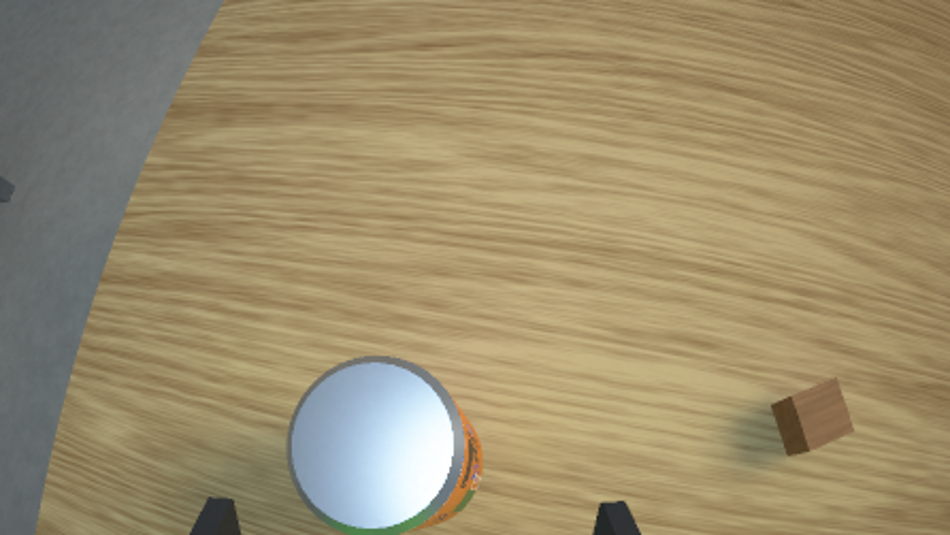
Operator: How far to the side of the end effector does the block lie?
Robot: Approximately 214 mm right.
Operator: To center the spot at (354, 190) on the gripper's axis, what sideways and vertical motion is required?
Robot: The offset is 44 mm left and 34 mm up.
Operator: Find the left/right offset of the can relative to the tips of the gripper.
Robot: Estimate: 14 mm left.
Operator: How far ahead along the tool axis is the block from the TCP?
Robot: About 119 mm along the axis.
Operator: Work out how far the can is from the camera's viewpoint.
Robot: Depth: 227 mm.
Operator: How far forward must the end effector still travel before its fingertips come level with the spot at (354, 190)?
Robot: That'd be 285 mm.
